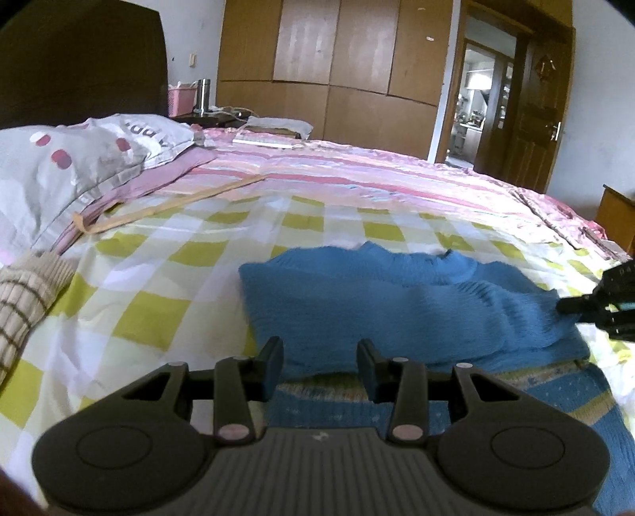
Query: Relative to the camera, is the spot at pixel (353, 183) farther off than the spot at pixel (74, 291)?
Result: Yes.
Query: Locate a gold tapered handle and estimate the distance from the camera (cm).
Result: I don't see any gold tapered handle in this image.
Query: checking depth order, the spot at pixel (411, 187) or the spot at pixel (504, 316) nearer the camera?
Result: The spot at pixel (504, 316).
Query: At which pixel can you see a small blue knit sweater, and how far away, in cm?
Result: (397, 310), 22 cm
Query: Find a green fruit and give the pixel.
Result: I don't see any green fruit in this image.
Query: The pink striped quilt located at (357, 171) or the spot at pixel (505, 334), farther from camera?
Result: The pink striped quilt located at (357, 171).
